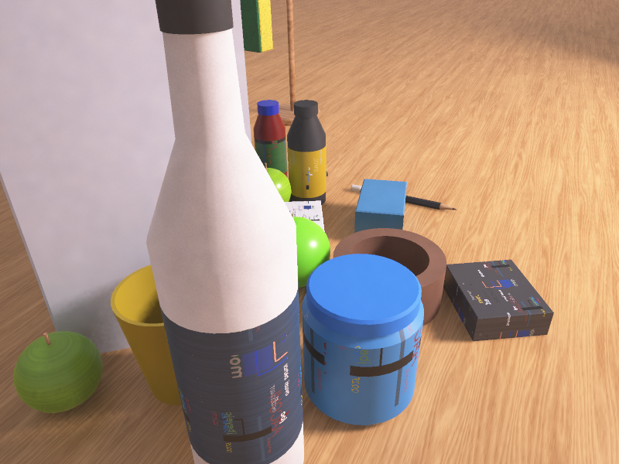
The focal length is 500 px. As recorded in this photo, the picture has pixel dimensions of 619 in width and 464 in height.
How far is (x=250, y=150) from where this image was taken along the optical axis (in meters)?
0.232

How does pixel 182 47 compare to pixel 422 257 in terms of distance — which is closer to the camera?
pixel 182 47

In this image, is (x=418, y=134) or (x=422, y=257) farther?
(x=418, y=134)

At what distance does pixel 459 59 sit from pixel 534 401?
1216 millimetres

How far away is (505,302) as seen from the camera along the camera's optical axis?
45.1cm

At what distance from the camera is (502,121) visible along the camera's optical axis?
951 millimetres

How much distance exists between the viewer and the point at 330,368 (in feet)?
1.141

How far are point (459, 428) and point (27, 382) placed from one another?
1.037ft

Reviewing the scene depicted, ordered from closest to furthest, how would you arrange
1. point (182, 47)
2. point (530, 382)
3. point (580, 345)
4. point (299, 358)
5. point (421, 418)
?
1. point (182, 47)
2. point (299, 358)
3. point (421, 418)
4. point (530, 382)
5. point (580, 345)

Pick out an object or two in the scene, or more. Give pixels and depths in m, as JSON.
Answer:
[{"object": "jar", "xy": [361, 338], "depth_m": 0.330}, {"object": "bottle", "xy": [270, 136], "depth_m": 0.691}, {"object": "block", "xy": [381, 205], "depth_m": 0.583}]

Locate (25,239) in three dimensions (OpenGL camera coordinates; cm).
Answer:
(-21.2, -0.5, -37.5)

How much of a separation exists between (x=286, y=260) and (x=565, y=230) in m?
0.485

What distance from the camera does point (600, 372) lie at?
1.361 feet

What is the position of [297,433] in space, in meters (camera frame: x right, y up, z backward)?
(-0.008, -0.128, -0.318)

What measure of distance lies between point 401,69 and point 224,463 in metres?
1.204

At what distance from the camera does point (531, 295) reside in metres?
0.460

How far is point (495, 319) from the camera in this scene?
1.432 ft

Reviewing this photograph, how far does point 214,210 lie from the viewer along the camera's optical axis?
222mm
